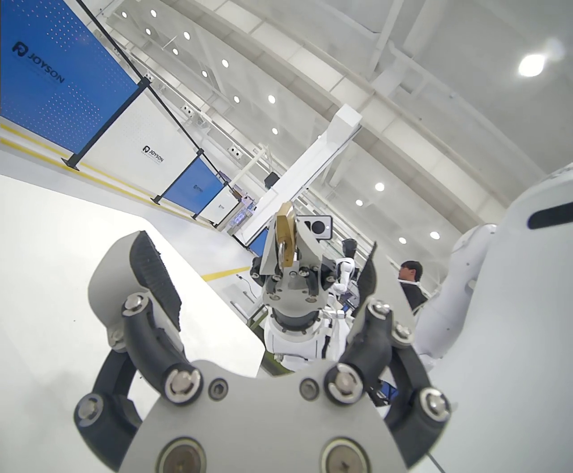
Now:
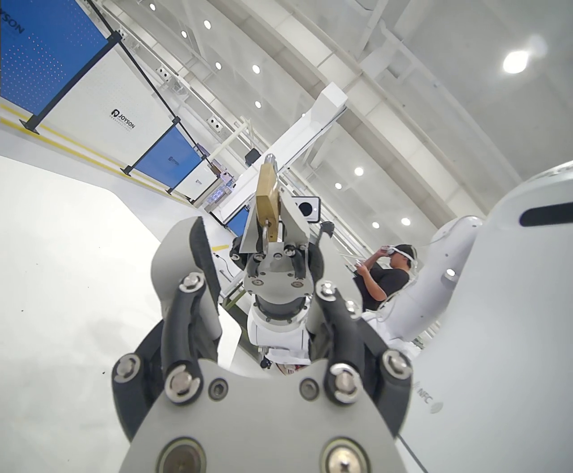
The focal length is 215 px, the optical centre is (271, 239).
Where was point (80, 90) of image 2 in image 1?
[115, 130]
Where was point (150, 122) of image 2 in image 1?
[176, 154]
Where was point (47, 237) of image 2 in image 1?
[92, 260]
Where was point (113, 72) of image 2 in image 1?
[143, 113]
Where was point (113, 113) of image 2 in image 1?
[145, 149]
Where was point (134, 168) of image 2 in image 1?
[163, 197]
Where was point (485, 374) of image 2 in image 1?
[500, 377]
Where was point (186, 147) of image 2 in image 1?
[209, 175]
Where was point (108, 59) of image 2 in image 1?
[139, 102]
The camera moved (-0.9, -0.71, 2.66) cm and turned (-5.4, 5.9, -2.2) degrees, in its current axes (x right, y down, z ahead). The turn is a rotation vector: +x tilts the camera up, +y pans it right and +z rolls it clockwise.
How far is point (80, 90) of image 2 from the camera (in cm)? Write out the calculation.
Match in image 1: (115, 130)
Lens distortion: too large to triangulate
Depth by eye ≈ 183.7 cm
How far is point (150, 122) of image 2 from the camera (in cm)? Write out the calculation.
Match in image 1: (176, 154)
Lens distortion: small
Corrected for the turn = (176, 154) rotated by (5.4, -5.9, 2.2) degrees = (147, 120)
Disparity in x = 147 - 150 = -3 px, too small to triangulate
Depth by eye ≈ 275.4 cm
